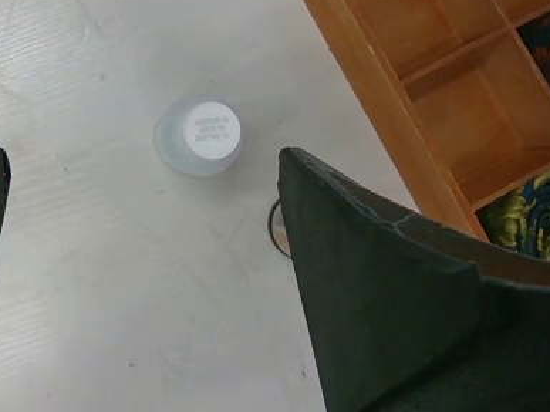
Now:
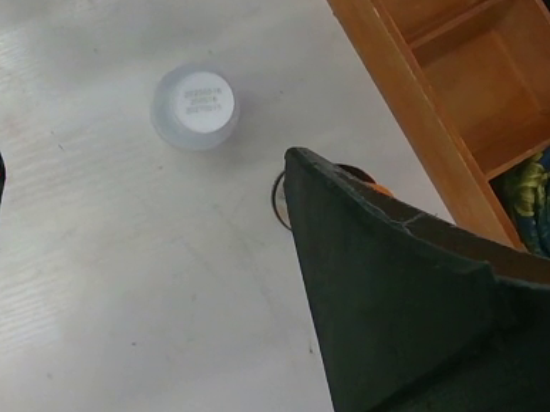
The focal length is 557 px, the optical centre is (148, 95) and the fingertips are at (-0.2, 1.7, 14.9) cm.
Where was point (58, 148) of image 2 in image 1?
[63, 170]
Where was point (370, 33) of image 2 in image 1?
[364, 69]
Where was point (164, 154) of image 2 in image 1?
[165, 179]
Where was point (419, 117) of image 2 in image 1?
[410, 149]
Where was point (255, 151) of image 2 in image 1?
[253, 178]
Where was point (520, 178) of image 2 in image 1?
[504, 210]
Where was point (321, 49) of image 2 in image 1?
[318, 82]
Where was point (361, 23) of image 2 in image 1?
[356, 59]
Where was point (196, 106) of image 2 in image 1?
[205, 134]
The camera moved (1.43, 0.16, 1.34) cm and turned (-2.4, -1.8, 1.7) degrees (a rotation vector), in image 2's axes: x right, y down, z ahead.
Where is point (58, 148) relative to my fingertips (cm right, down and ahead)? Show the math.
In image 1: (63, 170)
Lens distortion: small
Corrected for the turn = (63, 170) rotated by (2.4, 1.8, -1.7) degrees = (83, 148)
Parallax in x = 83 - 58 = 25 px
Pixels from centre = 83 - 148 = -65 px
Depth = (focal length * move right - pixels from centre * move ahead) / parallax = (557 * 1.43 - (-65) * 1.34) / 25 = (796.51 - (-87.1)) / 25 = 883.61 / 25 = 35.3 cm
Right of the camera = (x - centre x) * depth / focal length = (58 - 148) * 35.3 / 557 = -5.7 cm
Down from the camera = (y - centre y) * depth / focal length = (148 - 95) * 35.3 / 557 = 3.4 cm
From the fingertips = (right, down, depth) - fingertips = (-5.7, 3.4, 35.3) - (-0.2, 1.7, 14.9) = (-5.5, 1.7, 20.4) cm
Between the fingers? no
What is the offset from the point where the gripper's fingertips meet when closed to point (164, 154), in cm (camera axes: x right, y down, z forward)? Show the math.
In image 1: (165, 179)
Lens distortion: small
Corrected for the turn = (165, 179) rotated by (2.4, 1.8, -1.7) degrees = (185, 155)
Parallax in x = 185 - 164 = 21 px
Pixels from centre = 185 - 148 = 37 px
Depth = (focal length * move right - pixels from centre * move ahead) / parallax = (557 * 1.43 - 37 * 1.34) / 21 = (796.51 - 49.58) / 21 = 746.93 / 21 = 35.6 cm
Right of the camera = (x - centre x) * depth / focal length = (164 - 148) * 35.6 / 557 = 1.0 cm
Down from the camera = (y - centre y) * depth / focal length = (154 - 95) * 35.6 / 557 = 3.8 cm
From the fingertips = (right, down, depth) - fingertips = (1.0, 3.8, 35.6) - (-0.2, 1.7, 14.9) = (1.2, 2.1, 20.7) cm
Between the fingers? no
